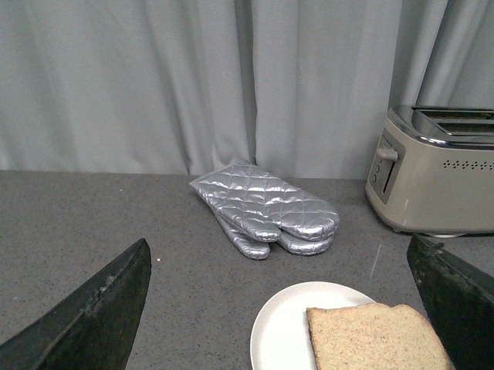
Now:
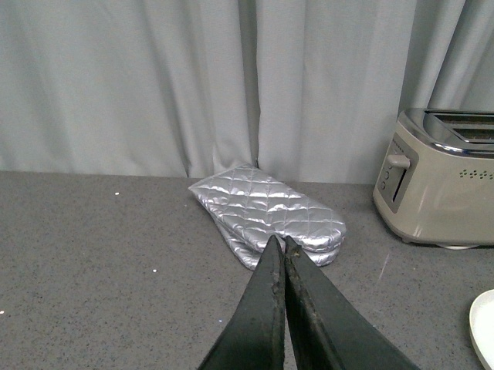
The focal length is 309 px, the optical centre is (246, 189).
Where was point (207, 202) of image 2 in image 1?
[207, 196]
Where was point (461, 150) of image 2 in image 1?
[444, 142]
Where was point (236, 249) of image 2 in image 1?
[235, 239]
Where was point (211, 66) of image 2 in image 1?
[210, 68]
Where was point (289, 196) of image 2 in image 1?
[285, 190]
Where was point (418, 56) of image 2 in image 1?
[405, 56]
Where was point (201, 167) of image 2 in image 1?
[201, 164]
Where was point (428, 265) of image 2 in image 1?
hidden
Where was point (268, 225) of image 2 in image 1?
[266, 216]
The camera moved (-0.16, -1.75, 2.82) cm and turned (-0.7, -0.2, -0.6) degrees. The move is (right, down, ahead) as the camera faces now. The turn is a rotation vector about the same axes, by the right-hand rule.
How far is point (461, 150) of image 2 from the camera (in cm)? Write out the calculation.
Match in image 1: (444, 142)
Lens distortion: small
Without the rotation = (444, 142) rotated by (0.7, 0.2, 0.6) degrees = (446, 140)
Shift in x = 446 - 461 = -15 px
Pixels from centre = 446 - 246 = 200 px
Depth = (focal length * move right - pixels from centre * move ahead) / shift = (309 * (-0.16) - 200 * 2.82) / (-15) = (-49.44 - 564) / (-15) = -613.44 / (-15) = 40.9 cm
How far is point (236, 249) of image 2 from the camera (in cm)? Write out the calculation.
Match in image 1: (235, 239)
Lens distortion: small
Without the rotation = (235, 239) rotated by (0.7, 0.2, 0.6) degrees = (236, 235)
Shift in y = 235 - 249 = -14 px
Pixels from centre = 235 - 189 = 46 px
Depth = (focal length * move down - pixels from centre * move ahead) / shift = (309 * (-1.75) - 46 * 2.82) / (-14) = (-540.75 - 129.72) / (-14) = -670.47 / (-14) = 47.9 cm
